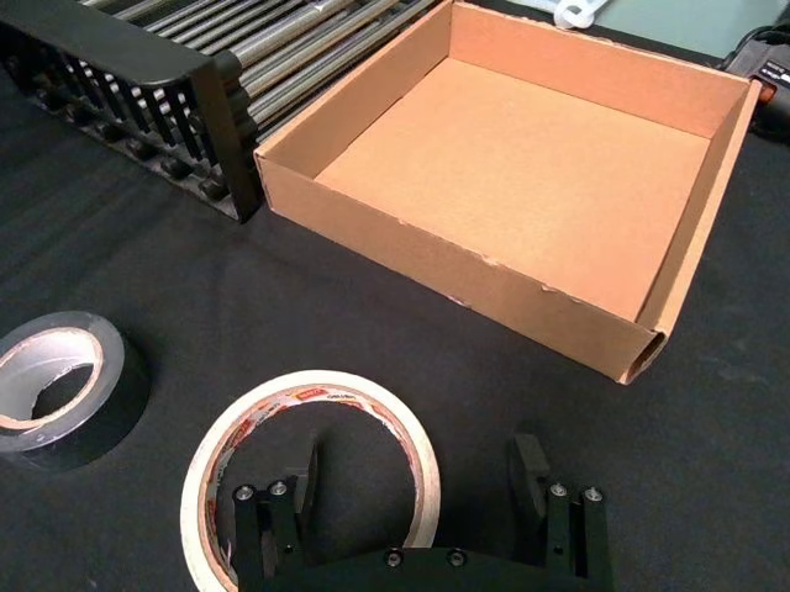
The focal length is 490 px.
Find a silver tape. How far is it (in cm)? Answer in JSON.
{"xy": [56, 344], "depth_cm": 20.0}
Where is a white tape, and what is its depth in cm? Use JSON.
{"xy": [294, 389], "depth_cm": 19.7}
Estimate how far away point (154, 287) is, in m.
0.24
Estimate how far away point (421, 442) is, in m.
0.18
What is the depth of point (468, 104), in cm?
32.5
